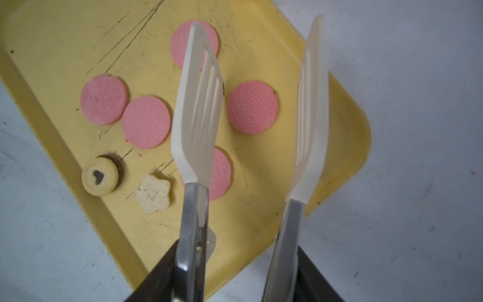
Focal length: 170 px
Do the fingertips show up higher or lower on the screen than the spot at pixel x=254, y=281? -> higher
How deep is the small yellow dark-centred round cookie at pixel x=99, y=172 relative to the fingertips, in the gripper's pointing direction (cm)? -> about 5.6cm
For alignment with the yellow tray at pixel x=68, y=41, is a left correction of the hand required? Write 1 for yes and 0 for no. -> 1
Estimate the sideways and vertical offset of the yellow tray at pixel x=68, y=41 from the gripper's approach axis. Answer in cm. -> left by 15.8cm / up by 10.3cm
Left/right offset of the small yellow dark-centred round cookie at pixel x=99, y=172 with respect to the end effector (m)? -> left by 0.115m
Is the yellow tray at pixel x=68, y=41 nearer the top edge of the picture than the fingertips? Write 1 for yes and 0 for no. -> 1
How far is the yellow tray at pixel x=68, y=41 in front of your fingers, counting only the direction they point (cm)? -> about 12.0cm
